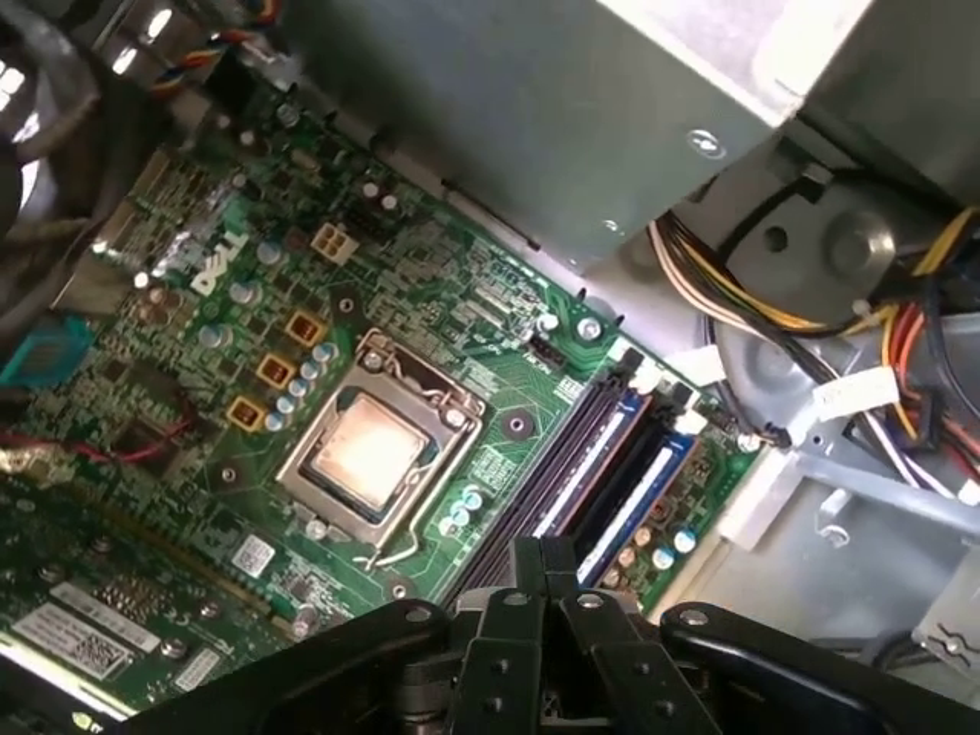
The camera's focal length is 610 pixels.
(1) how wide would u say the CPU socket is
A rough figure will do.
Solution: Approx. 51mm
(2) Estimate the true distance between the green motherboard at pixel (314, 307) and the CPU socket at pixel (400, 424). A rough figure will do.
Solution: Approx. 53mm
